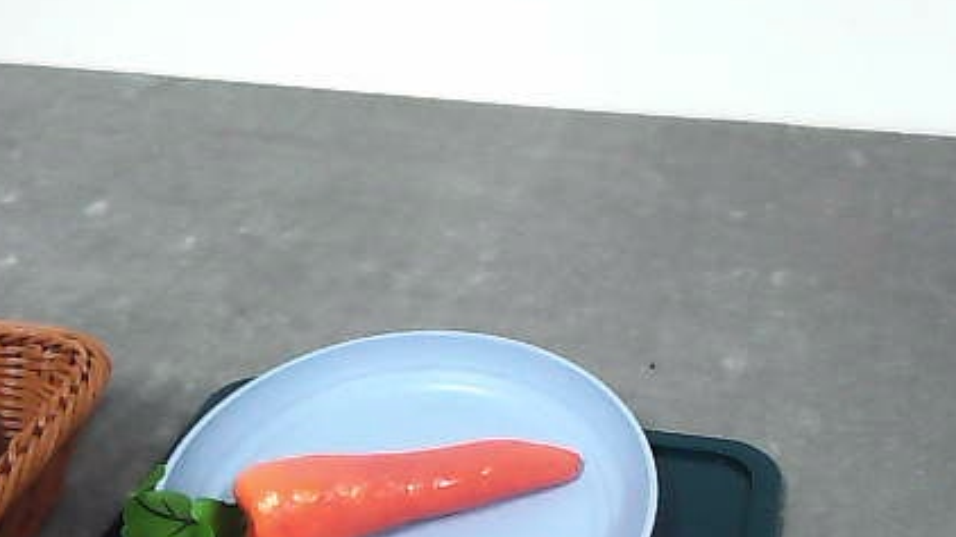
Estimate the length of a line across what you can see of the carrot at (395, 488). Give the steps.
Physical size ≈ 13.4 cm
Edge pixels: (248, 518), (575, 453)
Size in the image = √((575 - 248)² + (518 - 453)²) = 333 px
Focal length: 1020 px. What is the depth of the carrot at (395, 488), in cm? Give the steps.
Depth = focal length · physical size / size in the image = 1020 · 13.4 / 333 = 41.0 cm
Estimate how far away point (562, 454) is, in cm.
42.7
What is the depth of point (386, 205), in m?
0.643
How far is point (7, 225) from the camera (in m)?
0.633
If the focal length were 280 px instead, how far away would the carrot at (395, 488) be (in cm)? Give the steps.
Depth = focal length · physical size / size in the image = 280 · 13.4 / 333 = 11.3 cm
